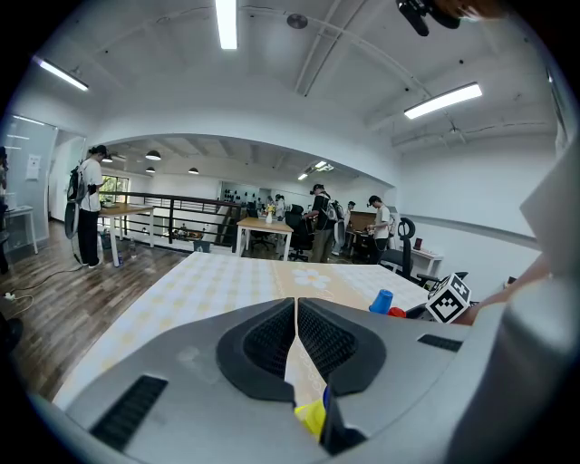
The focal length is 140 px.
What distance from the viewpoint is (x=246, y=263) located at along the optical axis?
0.614 metres

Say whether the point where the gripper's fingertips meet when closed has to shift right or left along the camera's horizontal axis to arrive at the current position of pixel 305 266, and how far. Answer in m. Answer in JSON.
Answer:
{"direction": "right", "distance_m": 0.059}

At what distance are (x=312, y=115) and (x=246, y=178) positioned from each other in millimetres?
2986

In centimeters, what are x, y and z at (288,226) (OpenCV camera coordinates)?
(-7.2, -10.2, 224.3)

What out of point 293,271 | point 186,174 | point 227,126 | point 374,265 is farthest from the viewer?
point 186,174

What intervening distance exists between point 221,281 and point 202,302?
123mm

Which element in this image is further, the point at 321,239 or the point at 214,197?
the point at 214,197

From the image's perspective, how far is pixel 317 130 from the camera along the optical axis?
2.159 metres

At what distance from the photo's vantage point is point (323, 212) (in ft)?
7.008

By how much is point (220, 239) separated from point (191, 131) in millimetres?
2197

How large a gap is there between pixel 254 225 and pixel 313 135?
75.31 inches

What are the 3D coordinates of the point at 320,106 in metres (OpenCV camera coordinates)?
(0.522, -2.413, 2.043)

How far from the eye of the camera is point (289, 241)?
6.294 ft

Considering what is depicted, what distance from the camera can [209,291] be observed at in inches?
14.24

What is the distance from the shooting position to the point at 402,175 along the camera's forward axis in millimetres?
2666

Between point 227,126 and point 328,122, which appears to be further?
point 328,122

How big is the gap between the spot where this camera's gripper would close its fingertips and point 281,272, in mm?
503

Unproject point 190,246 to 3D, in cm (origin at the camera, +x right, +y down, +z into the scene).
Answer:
(-174.3, 23.5, 201.3)

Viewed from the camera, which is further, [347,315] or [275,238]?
[275,238]

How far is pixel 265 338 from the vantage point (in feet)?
0.213

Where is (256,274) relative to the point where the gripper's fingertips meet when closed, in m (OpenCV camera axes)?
(-0.155, 0.117, 0.424)

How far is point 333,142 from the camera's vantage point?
89.08 inches

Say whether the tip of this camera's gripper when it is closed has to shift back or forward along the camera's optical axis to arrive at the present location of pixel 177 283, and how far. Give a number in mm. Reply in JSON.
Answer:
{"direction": "forward", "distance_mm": 237}

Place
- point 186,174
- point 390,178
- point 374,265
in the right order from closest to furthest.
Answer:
point 374,265
point 390,178
point 186,174

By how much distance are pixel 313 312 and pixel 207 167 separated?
17.568 feet

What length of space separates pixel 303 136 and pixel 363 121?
5.034 feet

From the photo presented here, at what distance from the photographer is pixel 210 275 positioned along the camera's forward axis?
0.443m
